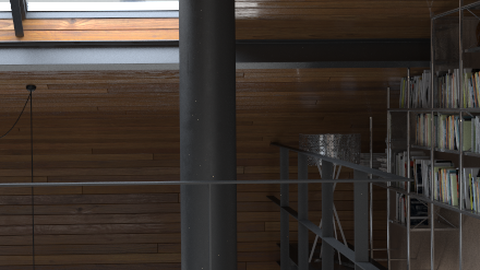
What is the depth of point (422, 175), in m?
6.67
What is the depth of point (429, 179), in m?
6.50
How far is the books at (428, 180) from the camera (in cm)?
657.9
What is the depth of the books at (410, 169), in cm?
718.3
